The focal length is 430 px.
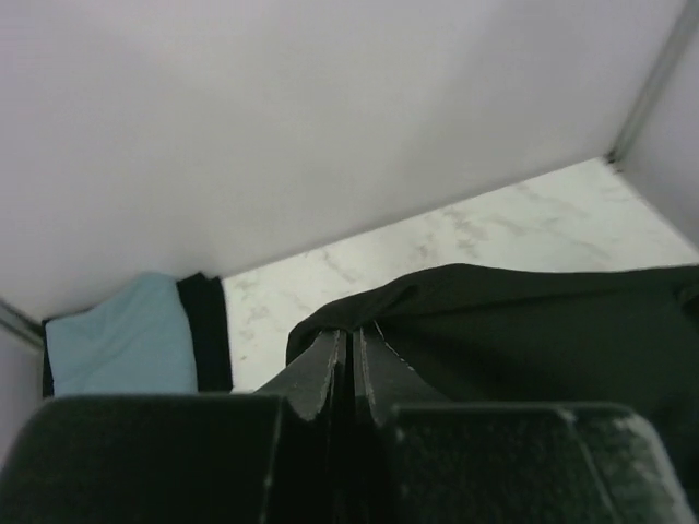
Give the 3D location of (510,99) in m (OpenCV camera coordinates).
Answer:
(0.262, -0.278, 0.720)

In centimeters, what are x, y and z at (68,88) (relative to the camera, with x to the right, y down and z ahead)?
(-32.8, -19.9, 48.3)

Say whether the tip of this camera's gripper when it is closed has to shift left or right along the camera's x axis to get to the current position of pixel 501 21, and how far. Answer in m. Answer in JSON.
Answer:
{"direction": "right", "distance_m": 0.210}

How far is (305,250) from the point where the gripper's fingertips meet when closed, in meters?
0.69

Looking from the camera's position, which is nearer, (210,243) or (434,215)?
(210,243)

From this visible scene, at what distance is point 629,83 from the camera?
0.79m

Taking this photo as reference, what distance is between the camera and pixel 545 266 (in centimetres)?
76.6

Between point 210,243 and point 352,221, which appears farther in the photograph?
point 352,221

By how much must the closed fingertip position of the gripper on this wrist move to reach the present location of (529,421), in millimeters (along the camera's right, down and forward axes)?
(15, -6, -117)

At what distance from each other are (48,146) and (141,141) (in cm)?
10.5

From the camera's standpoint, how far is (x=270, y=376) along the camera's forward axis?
687 mm

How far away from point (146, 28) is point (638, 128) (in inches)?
35.38

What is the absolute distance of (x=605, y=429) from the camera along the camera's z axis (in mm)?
32

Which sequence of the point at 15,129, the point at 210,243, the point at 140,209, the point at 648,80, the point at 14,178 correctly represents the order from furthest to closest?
1. the point at 648,80
2. the point at 210,243
3. the point at 140,209
4. the point at 14,178
5. the point at 15,129

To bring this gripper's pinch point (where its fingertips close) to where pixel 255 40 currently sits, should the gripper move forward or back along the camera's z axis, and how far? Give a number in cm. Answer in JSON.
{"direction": "forward", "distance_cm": 36.3}

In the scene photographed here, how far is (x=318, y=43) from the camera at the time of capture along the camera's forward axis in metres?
0.54

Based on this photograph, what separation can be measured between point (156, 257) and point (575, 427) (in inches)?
30.27

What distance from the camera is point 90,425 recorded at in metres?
0.03

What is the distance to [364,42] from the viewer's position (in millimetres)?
560

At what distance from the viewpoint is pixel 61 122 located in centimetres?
50.6

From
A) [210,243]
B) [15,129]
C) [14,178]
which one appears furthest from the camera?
[210,243]

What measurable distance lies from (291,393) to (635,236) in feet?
2.93

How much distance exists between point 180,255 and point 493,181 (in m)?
0.61

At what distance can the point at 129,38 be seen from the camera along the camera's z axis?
0.47 m

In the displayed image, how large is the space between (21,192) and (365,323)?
2.046ft

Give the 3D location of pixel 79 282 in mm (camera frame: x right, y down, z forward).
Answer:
(-457, 31, 700)

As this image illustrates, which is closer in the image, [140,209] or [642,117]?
[140,209]
